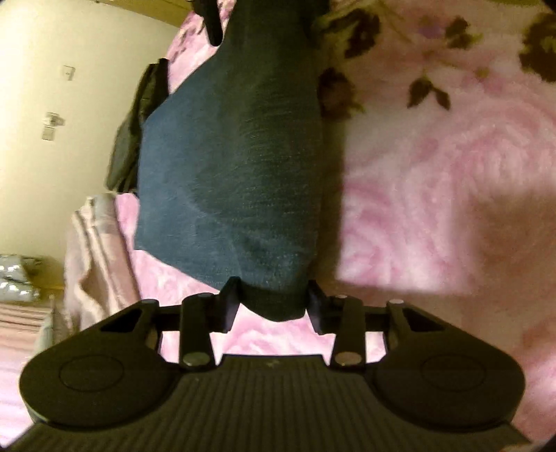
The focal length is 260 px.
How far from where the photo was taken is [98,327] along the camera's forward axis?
0.220 feet

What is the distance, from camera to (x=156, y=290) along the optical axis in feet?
1.280

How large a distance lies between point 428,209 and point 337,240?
0.203 feet

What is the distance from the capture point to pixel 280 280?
127mm

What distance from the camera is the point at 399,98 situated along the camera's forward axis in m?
0.127

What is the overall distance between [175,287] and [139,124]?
0.370 m

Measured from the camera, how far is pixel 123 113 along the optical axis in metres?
1.287

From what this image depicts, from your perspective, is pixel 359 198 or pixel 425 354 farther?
pixel 359 198

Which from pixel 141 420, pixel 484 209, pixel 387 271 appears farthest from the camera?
pixel 387 271

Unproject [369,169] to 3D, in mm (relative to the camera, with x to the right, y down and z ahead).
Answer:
(56, -35, 145)

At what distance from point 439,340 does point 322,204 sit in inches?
4.78

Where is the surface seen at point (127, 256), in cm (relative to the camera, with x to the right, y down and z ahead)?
(-38.5, 7.1, 59.2)

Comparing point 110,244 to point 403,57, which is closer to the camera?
point 403,57

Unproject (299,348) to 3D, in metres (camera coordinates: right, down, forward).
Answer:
(0.017, 0.087, 0.175)

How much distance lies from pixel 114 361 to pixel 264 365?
0.041 m

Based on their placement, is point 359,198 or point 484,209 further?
point 359,198

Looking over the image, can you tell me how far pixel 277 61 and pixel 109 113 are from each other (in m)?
1.615

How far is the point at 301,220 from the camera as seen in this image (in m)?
0.131

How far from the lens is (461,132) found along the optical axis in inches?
4.02

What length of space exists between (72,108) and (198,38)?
49.84 inches

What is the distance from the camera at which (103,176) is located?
141.1cm

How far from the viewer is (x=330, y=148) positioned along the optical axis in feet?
0.540

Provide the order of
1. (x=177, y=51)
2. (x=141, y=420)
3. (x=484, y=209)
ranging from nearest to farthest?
(x=141, y=420) < (x=484, y=209) < (x=177, y=51)
